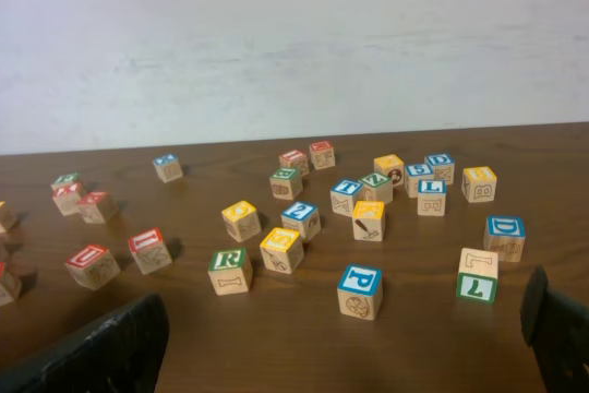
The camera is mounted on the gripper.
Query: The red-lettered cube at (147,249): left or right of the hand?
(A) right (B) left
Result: B
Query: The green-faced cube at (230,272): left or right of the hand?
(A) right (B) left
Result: B
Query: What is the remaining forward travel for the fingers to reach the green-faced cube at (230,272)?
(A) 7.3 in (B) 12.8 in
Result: A
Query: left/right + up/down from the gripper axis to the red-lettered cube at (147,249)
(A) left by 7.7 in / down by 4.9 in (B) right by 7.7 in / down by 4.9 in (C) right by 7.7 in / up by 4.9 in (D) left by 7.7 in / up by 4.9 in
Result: A
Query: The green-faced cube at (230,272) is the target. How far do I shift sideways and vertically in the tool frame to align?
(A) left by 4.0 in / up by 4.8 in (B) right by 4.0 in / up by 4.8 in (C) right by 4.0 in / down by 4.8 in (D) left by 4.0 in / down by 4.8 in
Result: D
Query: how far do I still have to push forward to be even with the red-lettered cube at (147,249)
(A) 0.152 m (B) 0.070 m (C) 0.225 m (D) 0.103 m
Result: C
